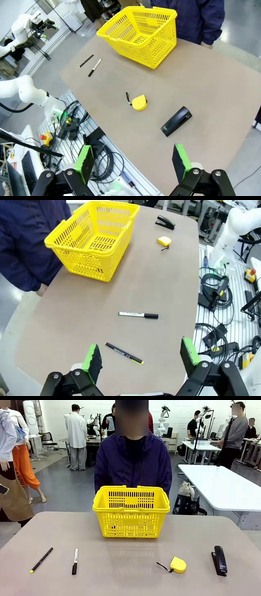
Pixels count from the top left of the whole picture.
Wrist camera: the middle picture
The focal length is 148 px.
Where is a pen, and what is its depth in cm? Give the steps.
Position in the image: (124, 353)
Endpoints: (105, 343), (143, 363)
Size in the image = √((143 − 105)² + (363 − 343)²) = 43 px
Real size ≈ 13.3 cm
Distance from the camera = focal length × real size / size in the image = 148 × 13.3 / 43 = 45.8 cm
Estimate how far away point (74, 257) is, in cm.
45.0
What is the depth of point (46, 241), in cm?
41.6
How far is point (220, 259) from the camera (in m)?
0.797
